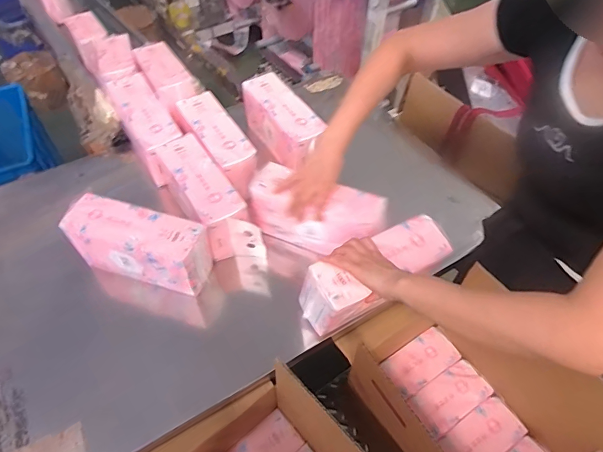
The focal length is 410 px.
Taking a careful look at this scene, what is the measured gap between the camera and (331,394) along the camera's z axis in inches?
38.57

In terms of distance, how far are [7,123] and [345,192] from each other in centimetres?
155.9

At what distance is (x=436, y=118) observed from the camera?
3.498 feet

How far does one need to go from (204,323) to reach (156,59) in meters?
0.698

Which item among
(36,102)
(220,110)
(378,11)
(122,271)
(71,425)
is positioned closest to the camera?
(71,425)

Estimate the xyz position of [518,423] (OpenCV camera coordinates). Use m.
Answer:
(0.419, 0.381, 0.790)

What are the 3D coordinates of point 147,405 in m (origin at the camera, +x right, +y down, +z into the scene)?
(-0.265, 0.310, 0.704)

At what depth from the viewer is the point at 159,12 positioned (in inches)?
98.32

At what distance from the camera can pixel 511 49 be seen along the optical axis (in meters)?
0.633

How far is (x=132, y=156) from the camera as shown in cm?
106.4

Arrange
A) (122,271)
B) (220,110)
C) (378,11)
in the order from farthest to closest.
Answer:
(378,11)
(220,110)
(122,271)

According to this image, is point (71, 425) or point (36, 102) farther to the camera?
point (36, 102)

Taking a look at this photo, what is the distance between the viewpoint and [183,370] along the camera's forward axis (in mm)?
745

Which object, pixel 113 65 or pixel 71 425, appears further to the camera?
pixel 113 65

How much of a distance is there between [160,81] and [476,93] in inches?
32.12

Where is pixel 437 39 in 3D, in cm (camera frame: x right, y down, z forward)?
(22.6, -31.0, 68.1)

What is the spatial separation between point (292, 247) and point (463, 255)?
1.185 feet

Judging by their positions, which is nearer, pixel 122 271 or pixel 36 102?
pixel 122 271

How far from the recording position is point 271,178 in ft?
2.628

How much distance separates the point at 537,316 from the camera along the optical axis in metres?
0.426

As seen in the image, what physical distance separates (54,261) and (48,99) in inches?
66.41

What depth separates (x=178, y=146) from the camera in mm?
875

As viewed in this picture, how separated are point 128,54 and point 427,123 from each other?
0.790 m
